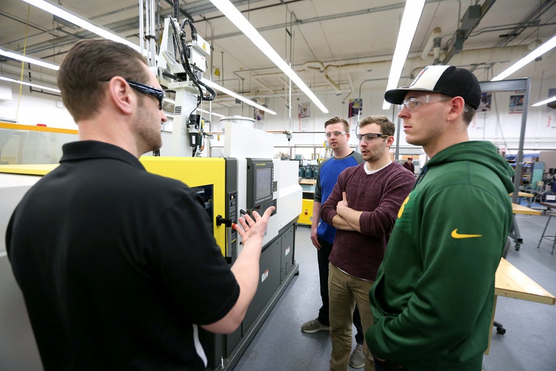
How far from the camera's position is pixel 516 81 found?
12.1ft

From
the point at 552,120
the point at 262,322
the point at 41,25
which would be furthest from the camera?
the point at 552,120

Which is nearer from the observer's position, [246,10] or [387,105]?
[246,10]

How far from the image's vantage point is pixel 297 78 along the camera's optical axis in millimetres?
4246

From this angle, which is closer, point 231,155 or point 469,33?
point 231,155

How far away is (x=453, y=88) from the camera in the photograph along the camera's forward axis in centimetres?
84

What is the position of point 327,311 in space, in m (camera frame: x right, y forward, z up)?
(0.45, 2.18, -1.14)

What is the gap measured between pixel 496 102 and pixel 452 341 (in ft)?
33.4

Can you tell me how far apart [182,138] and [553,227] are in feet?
26.4

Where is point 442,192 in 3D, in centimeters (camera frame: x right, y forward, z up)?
(49, 71, -2)

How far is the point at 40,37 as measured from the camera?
222 inches

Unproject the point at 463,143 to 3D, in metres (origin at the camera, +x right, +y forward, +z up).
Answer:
(0.62, 0.80, 0.14)

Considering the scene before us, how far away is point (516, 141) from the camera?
7809 mm

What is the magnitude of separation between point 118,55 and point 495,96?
421 inches

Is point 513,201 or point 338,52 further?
point 338,52

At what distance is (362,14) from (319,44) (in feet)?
4.67

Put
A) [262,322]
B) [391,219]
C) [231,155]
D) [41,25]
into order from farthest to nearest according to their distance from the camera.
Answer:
[41,25] → [262,322] → [231,155] → [391,219]

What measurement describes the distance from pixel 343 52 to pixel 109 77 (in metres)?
6.82

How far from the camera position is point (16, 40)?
227 inches

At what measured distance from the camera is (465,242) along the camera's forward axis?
0.65 m

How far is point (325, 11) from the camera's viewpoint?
14.5 feet

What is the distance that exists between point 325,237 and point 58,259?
181 cm

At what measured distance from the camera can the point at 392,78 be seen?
13.4 ft
